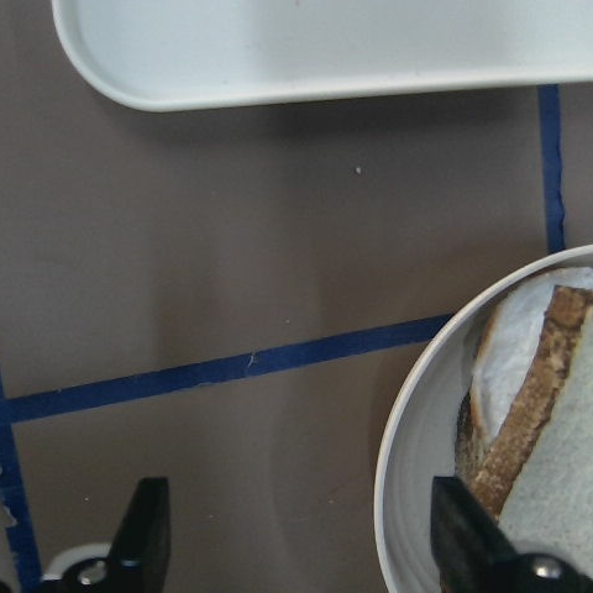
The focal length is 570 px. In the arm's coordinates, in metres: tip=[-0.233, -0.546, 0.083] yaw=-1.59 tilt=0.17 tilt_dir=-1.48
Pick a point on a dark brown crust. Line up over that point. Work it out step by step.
Dark brown crust: at (528, 416)
Where the gripper would land: (253, 422)
Error right in the image ≈ 0.092 m
Error up in the image ≈ 0.011 m
Image right, in the arm's axes = (cos(yaw), sin(yaw)) = (cos(-1.59), sin(-1.59)) = (-0.019, -1.000)
Image up, in the arm's axes = (-sin(yaw), cos(yaw)) = (1.000, -0.019)
Move = error right * image right + error up * image up = 0.092 * (-0.019, -1.000) + 0.011 * (1.000, -0.019) = (0.009, -0.092) m
New position = tip + move = (-0.233, -0.546) + (0.009, -0.092) = (-0.224, -0.638) m
Distance to move = sqrt(0.009^2 + (-0.092)^2) = 0.092 m
Lined up to begin with (within 0.02 m)? 0.092 >= 0.02, so no
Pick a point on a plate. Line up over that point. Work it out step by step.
Plate: at (415, 454)
Where the gripper would land: (253, 422)
Error right in the image ≈ 0.065 m
Error up in the image ≈ -0.014 m
Image right, in the arm's axes = (cos(yaw), sin(yaw)) = (cos(-1.59), sin(-1.59)) = (-0.019, -1.000)
Image up, in the arm's axes = (-sin(yaw), cos(yaw)) = (1.000, -0.019)
Move = error right * image right + error up * image up = 0.065 * (-0.019, -1.000) + (-0.014) * (1.000, -0.019) = (-0.015, -0.065) m
New position = tip + move = (-0.233, -0.546) + (-0.015, -0.065) = (-0.248, -0.611) m
Distance to move = sqrt((-0.015)^2 + (-0.065)^2) = 0.067 m
Lined up to begin with (within 0.02 m)? 0.067 >= 0.02, so no
